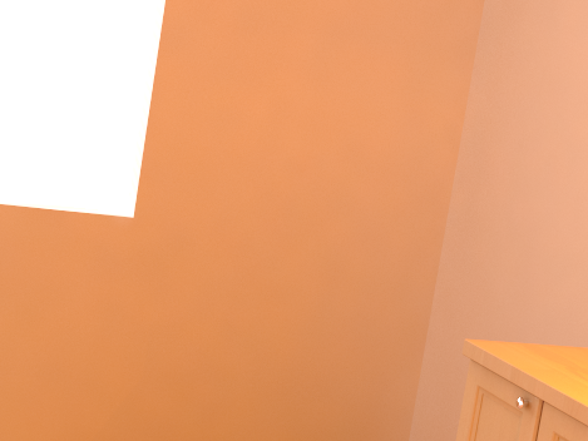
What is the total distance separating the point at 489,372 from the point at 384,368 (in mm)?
1421

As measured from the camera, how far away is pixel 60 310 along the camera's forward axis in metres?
3.54

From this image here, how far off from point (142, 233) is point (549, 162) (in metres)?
1.30

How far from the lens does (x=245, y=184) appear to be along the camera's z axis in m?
3.70

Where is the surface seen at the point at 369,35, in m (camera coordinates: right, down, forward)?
(0.25, -0.63, 3.77)

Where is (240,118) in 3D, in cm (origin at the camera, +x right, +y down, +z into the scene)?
(-18, -34, 365)

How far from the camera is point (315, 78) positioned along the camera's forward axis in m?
3.72

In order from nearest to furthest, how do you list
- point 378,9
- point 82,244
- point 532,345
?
point 532,345
point 82,244
point 378,9

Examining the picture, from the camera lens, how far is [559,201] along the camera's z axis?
3.42m

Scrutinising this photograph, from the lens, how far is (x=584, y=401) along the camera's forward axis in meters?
2.30

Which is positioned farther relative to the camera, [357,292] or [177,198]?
[357,292]

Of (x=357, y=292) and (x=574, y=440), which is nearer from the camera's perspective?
(x=574, y=440)

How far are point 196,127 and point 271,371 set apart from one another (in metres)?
0.89

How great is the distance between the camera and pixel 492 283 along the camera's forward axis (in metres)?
3.72

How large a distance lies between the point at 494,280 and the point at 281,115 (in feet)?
2.89

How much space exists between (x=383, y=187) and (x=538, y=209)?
0.59m

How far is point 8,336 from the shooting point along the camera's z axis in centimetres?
349

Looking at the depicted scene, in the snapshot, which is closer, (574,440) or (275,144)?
(574,440)

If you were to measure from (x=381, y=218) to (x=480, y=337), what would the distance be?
52cm

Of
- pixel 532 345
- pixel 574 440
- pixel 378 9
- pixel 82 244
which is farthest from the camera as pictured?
pixel 378 9

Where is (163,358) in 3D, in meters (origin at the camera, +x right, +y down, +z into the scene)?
(-0.43, 0.46, 3.70)

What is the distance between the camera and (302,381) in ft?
12.8

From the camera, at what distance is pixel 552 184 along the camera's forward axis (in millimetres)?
3465
